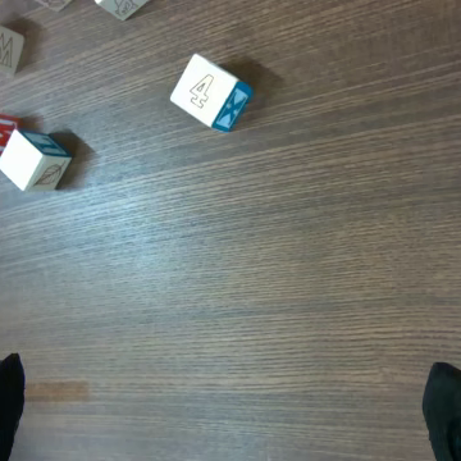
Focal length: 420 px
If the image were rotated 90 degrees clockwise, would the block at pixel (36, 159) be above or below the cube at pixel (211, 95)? above
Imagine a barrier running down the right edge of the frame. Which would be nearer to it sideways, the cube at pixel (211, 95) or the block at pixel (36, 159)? the cube
